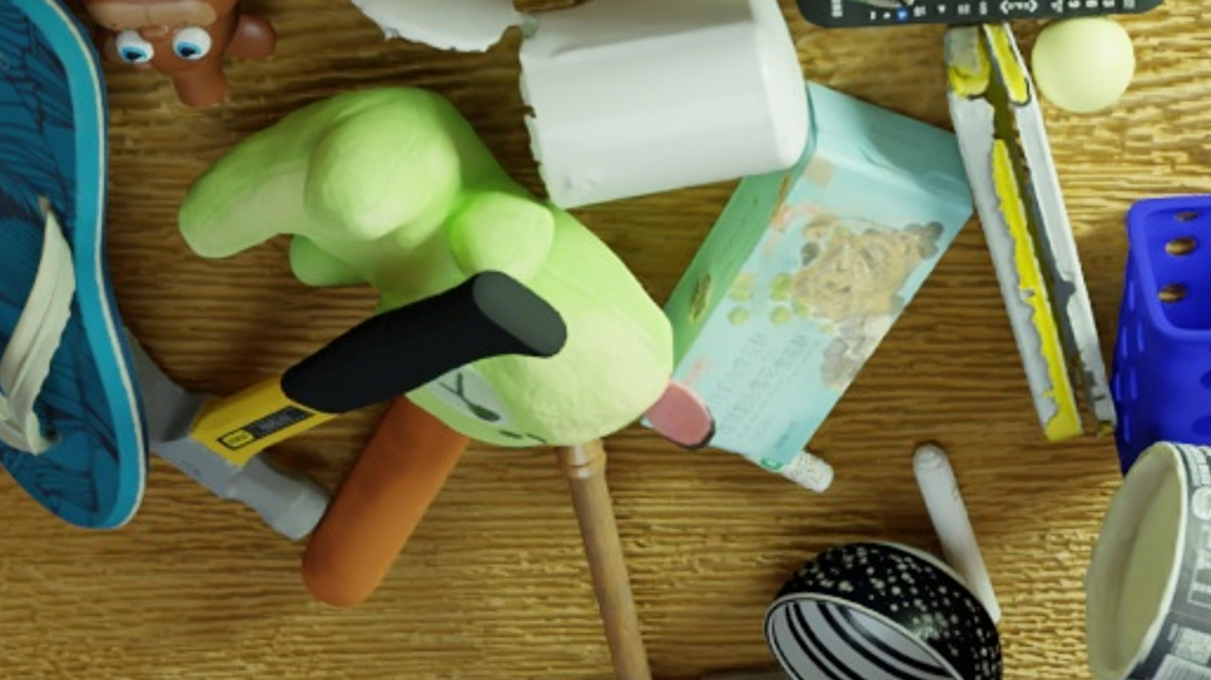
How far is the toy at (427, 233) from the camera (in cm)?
86.8
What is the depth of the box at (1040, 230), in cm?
90.3
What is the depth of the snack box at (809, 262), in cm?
91.9
